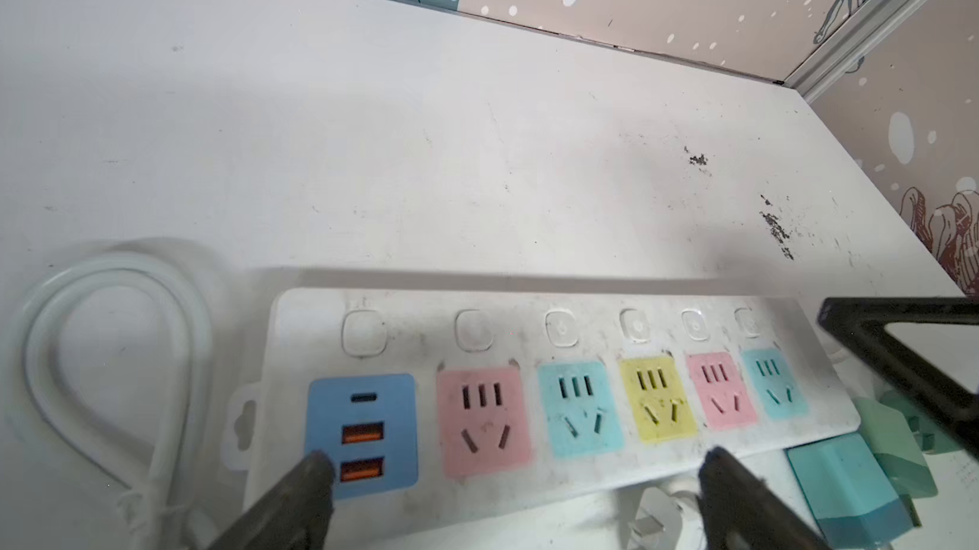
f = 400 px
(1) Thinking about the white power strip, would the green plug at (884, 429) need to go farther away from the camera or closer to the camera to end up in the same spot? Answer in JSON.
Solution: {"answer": "closer"}
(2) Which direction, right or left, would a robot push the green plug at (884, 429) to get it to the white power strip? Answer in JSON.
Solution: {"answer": "left"}
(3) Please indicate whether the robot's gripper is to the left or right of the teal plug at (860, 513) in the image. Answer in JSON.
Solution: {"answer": "left"}
